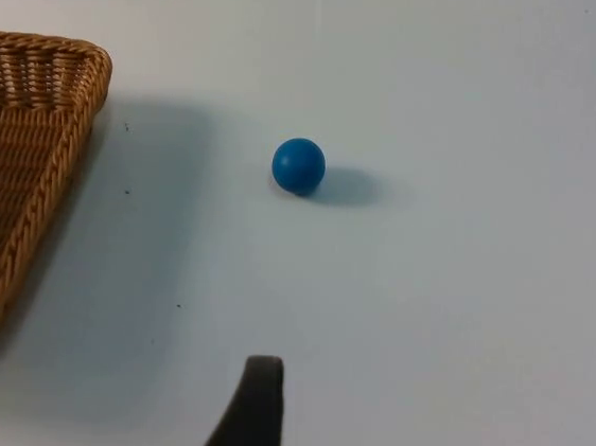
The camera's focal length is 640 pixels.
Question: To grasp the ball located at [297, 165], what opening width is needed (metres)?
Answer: 0.041 metres

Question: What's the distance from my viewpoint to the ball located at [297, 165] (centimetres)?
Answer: 47.6 centimetres

